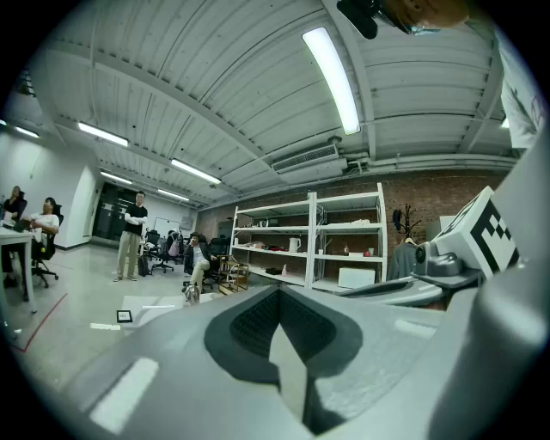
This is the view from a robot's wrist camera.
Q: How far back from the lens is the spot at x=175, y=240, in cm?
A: Measured from the camera, the spot at x=175, y=240 is 308.1 cm away.
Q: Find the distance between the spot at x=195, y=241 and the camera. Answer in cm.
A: Looking through the camera, the spot at x=195, y=241 is about 239.0 cm away.
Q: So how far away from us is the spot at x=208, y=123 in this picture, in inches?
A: From the viewpoint of this photo, the spot at x=208, y=123 is 57.8 in away.
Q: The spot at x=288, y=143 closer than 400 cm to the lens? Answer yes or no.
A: yes
